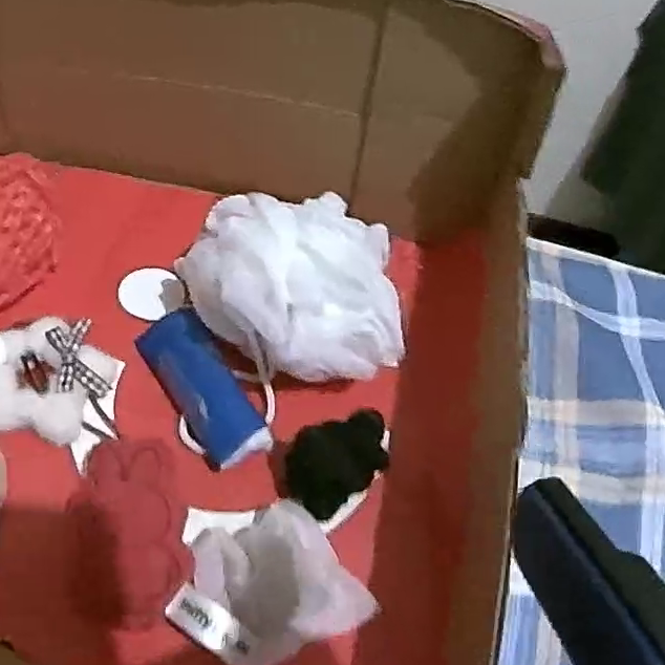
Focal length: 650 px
[request] Which lateral direction should the blue roll be displaced in so that it is horizontally centred in the frame, the camera remaining stationary?
[reply] right
[request] Is the blue roll too wide to be grasped by fingers that can open only to 6 cm?
[reply] no
